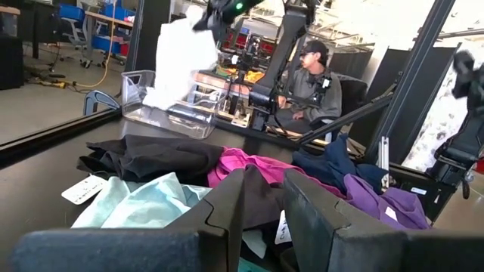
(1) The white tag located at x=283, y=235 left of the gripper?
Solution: no
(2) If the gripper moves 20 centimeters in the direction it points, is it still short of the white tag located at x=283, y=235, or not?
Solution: no
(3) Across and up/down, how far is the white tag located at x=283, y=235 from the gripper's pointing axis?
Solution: right: 3.9 centimeters, down: 16.6 centimeters
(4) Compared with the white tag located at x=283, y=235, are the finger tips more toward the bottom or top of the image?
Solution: top
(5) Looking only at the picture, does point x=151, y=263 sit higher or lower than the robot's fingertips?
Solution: lower
